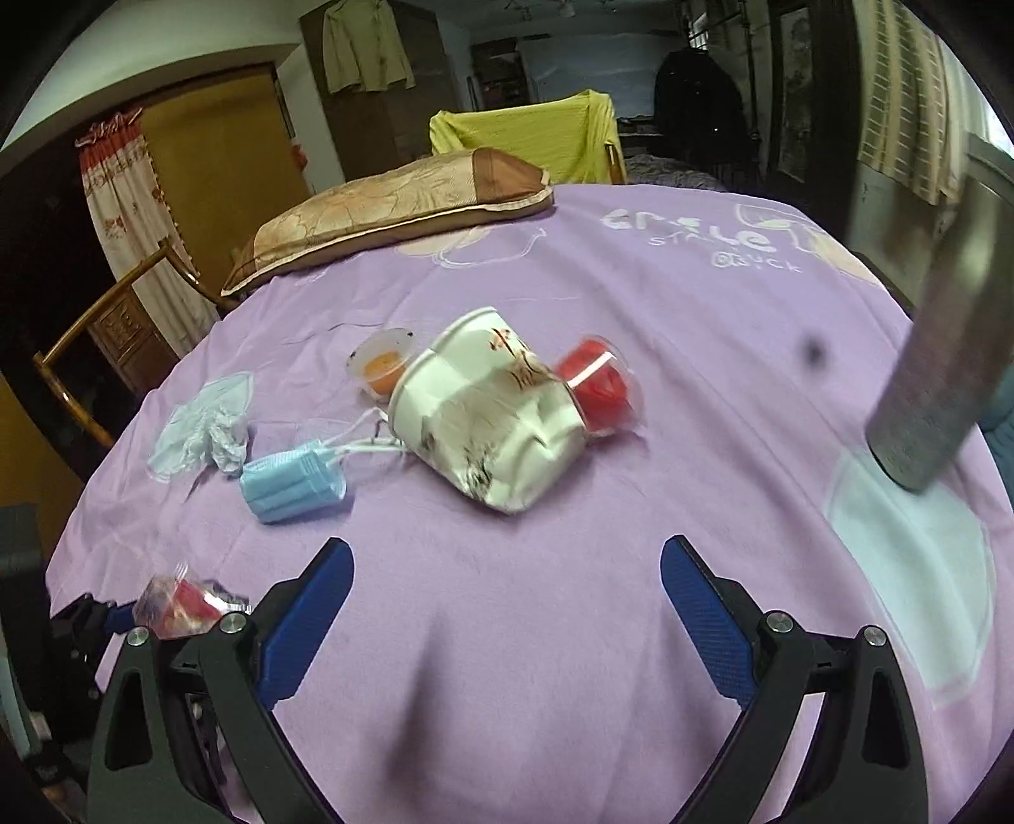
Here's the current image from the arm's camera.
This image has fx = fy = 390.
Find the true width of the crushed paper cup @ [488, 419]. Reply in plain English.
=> For the crushed paper cup @ [488, 419], the width is 3.7 in.
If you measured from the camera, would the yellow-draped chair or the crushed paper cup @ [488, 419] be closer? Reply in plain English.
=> Of the crushed paper cup @ [488, 419] and the yellow-draped chair, the one nearer the lens is the crushed paper cup.
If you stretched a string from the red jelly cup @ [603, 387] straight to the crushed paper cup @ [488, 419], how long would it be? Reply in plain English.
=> The distance from the red jelly cup @ [603, 387] to the crushed paper cup @ [488, 419] is 2.3 in.
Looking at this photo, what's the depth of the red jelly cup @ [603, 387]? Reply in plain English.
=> The camera sees the red jelly cup @ [603, 387] at a depth of 7.2 in.
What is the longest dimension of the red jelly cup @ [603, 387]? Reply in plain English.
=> The longest visible dimension of the red jelly cup @ [603, 387] is 1.8 in.
